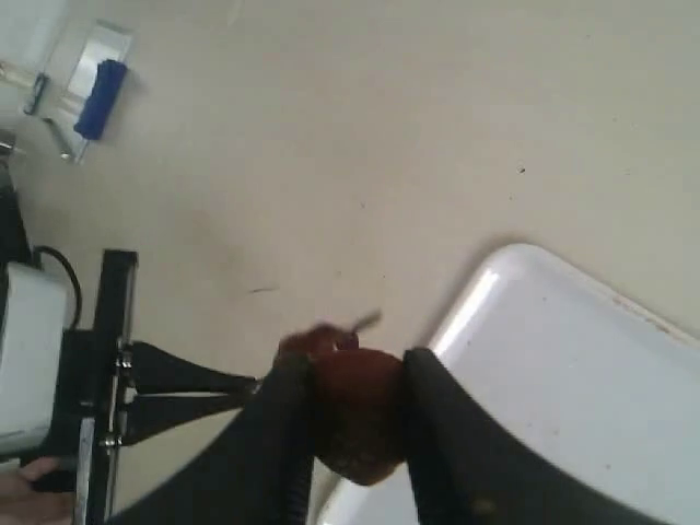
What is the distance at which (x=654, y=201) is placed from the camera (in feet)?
0.961

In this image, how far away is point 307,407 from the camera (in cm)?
10.5

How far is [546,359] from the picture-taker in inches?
12.02

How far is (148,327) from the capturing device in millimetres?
687

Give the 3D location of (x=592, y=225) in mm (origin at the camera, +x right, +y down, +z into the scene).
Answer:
(141, -9, 314)

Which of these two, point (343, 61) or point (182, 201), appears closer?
point (343, 61)

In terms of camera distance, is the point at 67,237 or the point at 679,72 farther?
the point at 67,237

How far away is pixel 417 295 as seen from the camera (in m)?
0.390

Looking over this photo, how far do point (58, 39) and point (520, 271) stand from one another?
1812 mm

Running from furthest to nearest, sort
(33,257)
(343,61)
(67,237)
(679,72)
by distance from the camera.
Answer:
1. (33,257)
2. (67,237)
3. (343,61)
4. (679,72)

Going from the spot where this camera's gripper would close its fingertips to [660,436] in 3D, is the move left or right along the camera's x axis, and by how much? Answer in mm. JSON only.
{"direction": "right", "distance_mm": 146}

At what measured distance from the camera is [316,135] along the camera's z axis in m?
0.543

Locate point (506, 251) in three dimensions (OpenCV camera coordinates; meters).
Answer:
(0.100, 0.006, 0.340)

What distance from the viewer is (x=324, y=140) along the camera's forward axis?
0.531 metres

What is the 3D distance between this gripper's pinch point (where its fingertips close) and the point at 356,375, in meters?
0.017

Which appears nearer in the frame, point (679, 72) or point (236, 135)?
point (679, 72)

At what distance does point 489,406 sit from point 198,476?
0.276 meters

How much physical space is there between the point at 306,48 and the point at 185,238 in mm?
277

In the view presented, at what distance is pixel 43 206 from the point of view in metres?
1.244

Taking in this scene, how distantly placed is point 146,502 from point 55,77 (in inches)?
69.78

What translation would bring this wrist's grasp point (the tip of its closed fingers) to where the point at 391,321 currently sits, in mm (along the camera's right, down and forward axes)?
(30, 26, 280)

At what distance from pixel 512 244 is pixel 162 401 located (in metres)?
0.224

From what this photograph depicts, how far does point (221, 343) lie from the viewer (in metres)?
0.555

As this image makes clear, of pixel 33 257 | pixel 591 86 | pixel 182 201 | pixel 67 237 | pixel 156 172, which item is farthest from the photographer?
pixel 33 257

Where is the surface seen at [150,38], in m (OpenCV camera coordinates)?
(-0.371, -0.380, 1.020)

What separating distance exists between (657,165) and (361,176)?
0.780ft

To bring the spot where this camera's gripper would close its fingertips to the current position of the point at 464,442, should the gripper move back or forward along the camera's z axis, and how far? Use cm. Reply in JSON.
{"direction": "back", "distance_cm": 4.1}
